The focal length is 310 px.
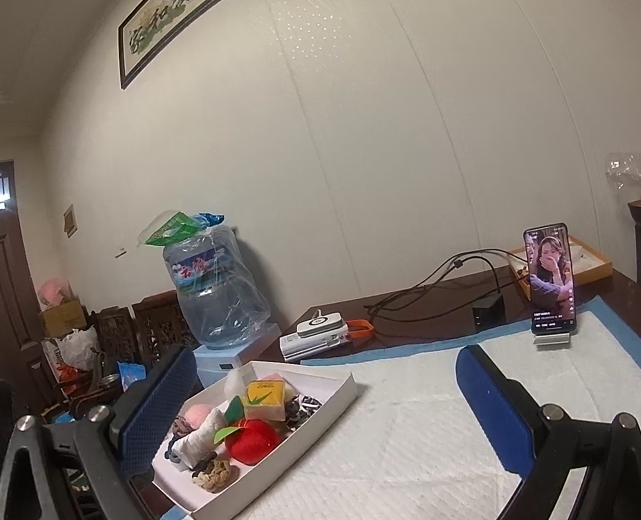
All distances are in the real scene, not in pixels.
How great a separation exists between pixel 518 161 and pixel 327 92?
600mm

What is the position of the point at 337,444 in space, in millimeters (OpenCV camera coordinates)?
(20, 228, 336)

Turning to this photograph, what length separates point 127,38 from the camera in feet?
3.892

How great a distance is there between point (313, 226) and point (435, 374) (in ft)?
2.188

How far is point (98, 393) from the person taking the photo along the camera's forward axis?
117.4 cm

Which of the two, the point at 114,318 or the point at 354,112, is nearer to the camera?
the point at 354,112

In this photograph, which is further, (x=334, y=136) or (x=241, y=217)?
(x=241, y=217)

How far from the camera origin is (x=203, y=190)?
1.148m

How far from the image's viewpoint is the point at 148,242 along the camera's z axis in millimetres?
920

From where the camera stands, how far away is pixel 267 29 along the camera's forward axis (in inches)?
34.56

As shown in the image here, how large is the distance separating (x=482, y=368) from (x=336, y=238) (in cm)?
88.7

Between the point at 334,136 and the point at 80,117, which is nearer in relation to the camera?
the point at 334,136

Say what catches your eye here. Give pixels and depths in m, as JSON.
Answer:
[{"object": "yellow sponge block", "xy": [266, 398], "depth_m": 0.373}, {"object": "stand", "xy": [553, 340], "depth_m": 0.339}, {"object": "red plush apple", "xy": [251, 439], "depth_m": 0.324}, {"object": "shallow white box", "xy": [324, 414], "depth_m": 0.366}]

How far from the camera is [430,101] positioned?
0.752m

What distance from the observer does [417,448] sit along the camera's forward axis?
0.930 ft

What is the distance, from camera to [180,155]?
45.83 inches

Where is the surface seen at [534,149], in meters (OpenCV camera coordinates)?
(0.586, -0.302, 0.663)

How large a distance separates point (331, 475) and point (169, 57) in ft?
5.193
